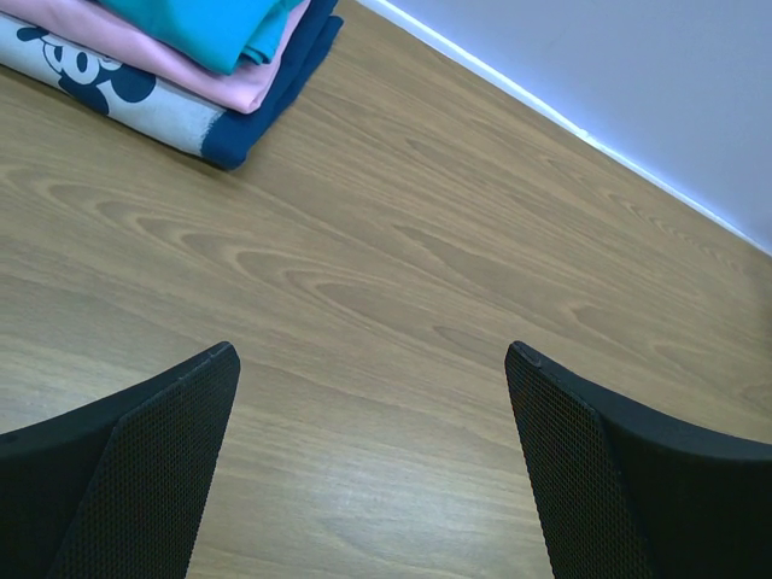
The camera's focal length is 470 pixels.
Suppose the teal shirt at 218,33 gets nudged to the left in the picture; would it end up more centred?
No.

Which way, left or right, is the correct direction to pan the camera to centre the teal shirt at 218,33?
Left.

